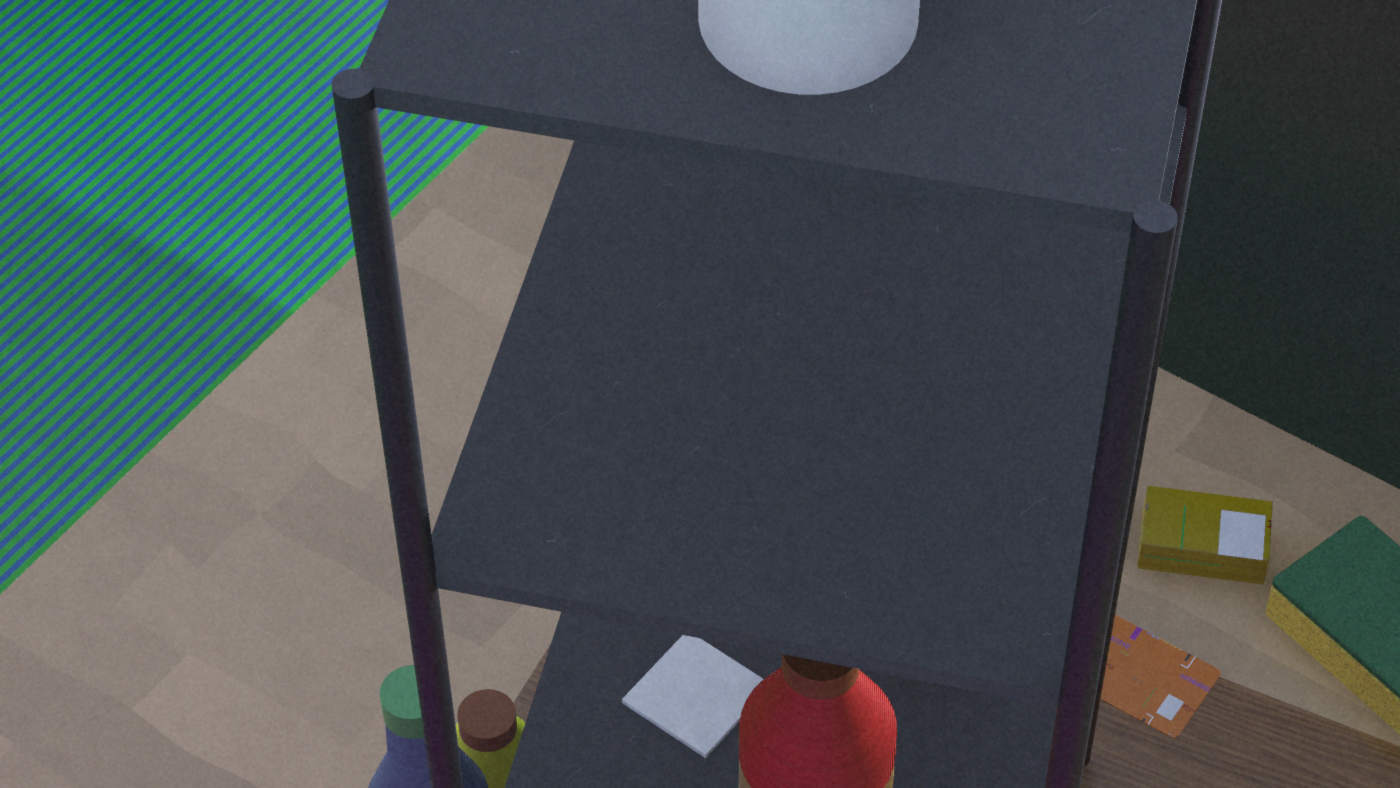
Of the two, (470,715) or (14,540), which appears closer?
(470,715)

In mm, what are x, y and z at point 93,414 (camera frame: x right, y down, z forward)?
(-533, 18, 2654)

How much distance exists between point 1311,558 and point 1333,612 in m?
0.038

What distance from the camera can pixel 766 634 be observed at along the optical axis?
42.67 inches

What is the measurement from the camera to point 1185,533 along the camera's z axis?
67.43 inches

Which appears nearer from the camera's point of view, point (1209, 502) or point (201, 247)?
point (1209, 502)

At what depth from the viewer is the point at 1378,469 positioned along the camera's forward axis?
6.505 ft

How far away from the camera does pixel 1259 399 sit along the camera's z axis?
2.009m

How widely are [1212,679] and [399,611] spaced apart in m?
0.458

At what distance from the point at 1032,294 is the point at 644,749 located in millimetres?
300

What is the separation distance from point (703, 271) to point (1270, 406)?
35.36 inches

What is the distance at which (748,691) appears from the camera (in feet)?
4.474

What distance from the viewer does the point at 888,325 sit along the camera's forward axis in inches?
46.27

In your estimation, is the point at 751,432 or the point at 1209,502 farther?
the point at 1209,502

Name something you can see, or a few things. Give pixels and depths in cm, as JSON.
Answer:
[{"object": "card", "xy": [1154, 679], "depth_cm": 167.8}]

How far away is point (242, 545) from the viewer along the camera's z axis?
1742 mm

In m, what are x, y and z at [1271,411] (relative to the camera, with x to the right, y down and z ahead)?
(0.380, 0.012, 2.009)

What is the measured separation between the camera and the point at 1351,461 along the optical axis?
199.4 centimetres
